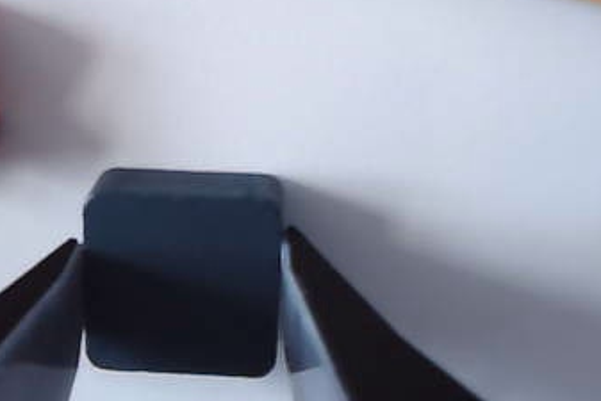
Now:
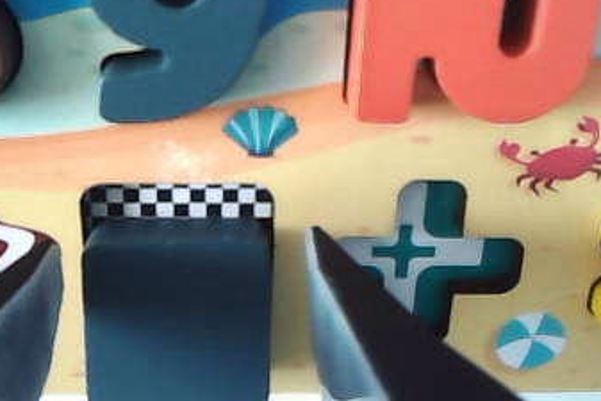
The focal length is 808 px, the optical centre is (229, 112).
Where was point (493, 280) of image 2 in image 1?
out of view
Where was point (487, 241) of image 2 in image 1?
out of view
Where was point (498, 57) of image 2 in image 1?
out of view
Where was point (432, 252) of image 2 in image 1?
out of view
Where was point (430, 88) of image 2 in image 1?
out of view
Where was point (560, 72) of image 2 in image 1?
out of view
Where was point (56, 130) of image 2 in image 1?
out of view
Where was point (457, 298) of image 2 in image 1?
out of view
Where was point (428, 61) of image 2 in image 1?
out of view
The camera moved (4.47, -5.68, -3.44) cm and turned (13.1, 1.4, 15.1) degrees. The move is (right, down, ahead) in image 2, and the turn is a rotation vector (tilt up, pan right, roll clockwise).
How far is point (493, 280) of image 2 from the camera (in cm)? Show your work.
In image 1: out of view, so can't triangulate
Depth by eye: about 15.3 cm
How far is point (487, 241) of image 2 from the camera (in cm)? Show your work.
In image 1: out of view, so can't triangulate
Depth by eye: about 15.2 cm
